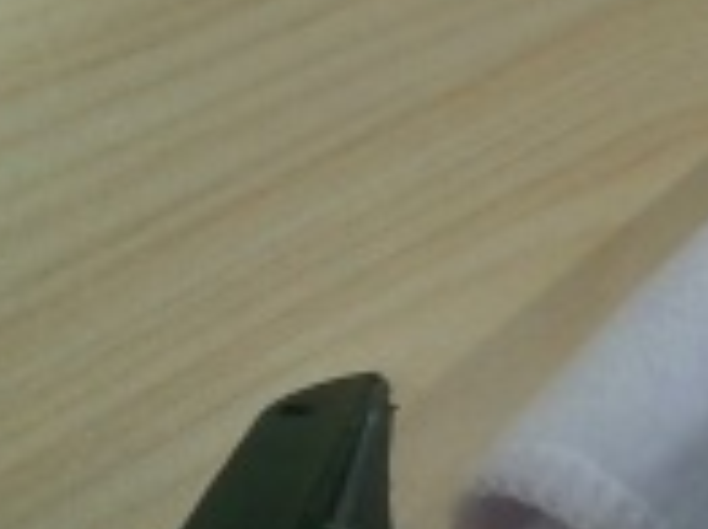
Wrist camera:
1. Pixel [602, 143] or pixel [370, 466]: which one is nearer the camera?
pixel [370, 466]
2. At what distance from the camera does pixel [602, 423] appear? I need it in cm. No need to be exact. Digits only.
10
3. At what distance from the camera does pixel [51, 137] appear? I need it in cm. No need to be exact. Digits only.
16
4. Report the depth value at pixel [224, 170]. I need it in cm. No need to be exact. Digits only.
16
5. Depth estimate for pixel [197, 94], please. I need it in cm. No need to be exact. Digits only.
16
